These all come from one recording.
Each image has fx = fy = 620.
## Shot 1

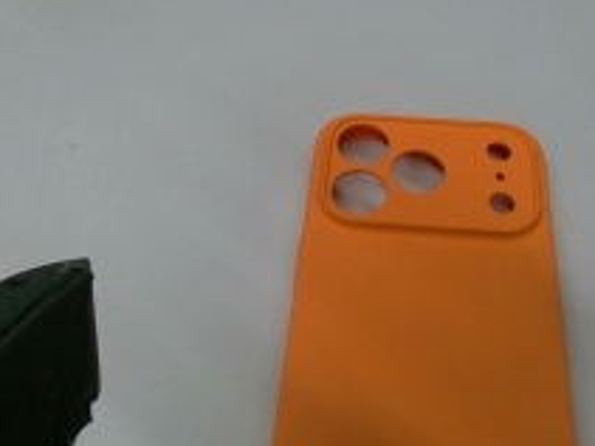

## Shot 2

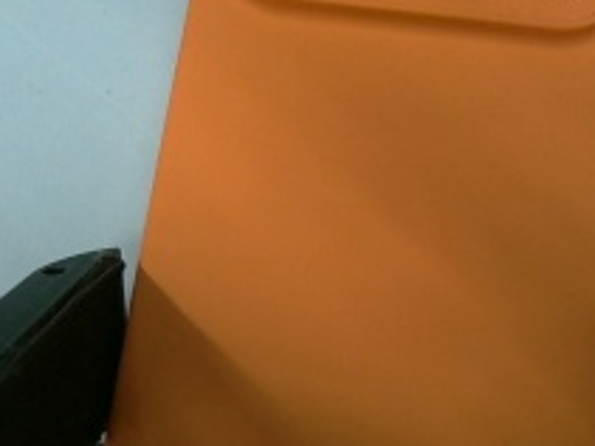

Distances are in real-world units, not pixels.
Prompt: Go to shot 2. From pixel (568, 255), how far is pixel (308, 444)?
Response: 4 cm.

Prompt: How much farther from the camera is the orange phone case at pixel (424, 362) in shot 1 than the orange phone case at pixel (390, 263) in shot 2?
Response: 8 cm.

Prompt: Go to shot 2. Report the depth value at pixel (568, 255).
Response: 8 cm.

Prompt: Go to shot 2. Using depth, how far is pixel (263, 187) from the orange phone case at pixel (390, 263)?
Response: 2 cm.

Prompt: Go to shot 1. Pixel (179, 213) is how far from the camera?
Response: 20 cm.

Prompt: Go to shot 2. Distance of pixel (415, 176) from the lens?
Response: 8 cm.

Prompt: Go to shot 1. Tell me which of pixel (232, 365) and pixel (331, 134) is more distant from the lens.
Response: Pixel (331, 134).

